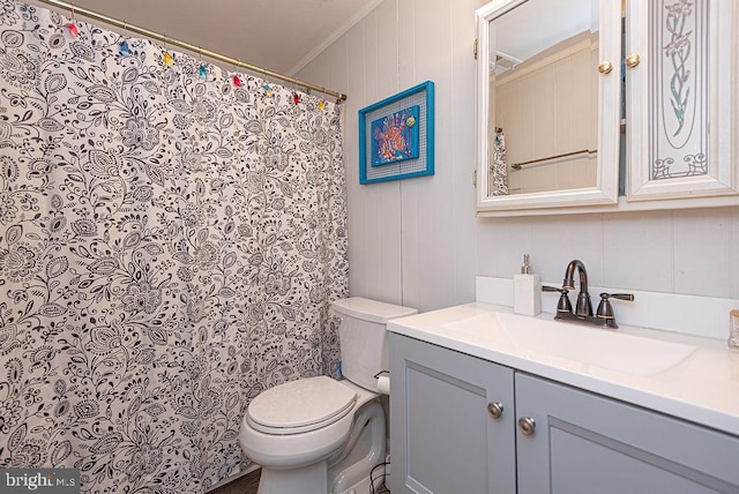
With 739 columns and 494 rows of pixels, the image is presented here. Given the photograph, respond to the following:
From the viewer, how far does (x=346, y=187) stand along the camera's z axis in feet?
6.81

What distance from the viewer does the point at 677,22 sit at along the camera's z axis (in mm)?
813

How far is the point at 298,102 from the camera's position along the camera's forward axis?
1853 mm

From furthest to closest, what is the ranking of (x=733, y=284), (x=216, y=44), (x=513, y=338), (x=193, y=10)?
(x=216, y=44)
(x=193, y=10)
(x=513, y=338)
(x=733, y=284)

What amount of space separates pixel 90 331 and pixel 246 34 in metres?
1.79

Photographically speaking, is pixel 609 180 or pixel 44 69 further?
pixel 44 69

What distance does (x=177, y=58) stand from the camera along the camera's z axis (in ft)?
4.74

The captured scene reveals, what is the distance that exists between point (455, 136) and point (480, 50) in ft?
1.03

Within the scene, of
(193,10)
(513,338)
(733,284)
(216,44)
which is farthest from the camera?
(216,44)

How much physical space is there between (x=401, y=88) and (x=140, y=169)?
3.95 feet

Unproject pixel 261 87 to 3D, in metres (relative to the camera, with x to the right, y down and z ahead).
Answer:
(-0.54, -0.81, 1.70)

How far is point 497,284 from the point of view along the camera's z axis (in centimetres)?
126

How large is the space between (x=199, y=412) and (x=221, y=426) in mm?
142

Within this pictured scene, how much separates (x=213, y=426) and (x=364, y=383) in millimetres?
722

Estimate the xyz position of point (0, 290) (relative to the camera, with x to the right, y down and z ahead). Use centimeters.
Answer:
(-119, 14, 109)

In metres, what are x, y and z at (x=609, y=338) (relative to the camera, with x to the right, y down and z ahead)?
(0.63, 0.24, 0.89)

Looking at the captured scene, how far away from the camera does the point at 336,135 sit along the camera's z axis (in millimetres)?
2035

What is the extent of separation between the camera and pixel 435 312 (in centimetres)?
118

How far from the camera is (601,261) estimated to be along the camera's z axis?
3.31 feet

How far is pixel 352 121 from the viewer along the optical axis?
2010 millimetres

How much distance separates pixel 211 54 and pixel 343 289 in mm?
1341

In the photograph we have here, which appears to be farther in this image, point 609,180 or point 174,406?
point 174,406

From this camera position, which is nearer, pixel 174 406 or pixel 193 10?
pixel 174 406
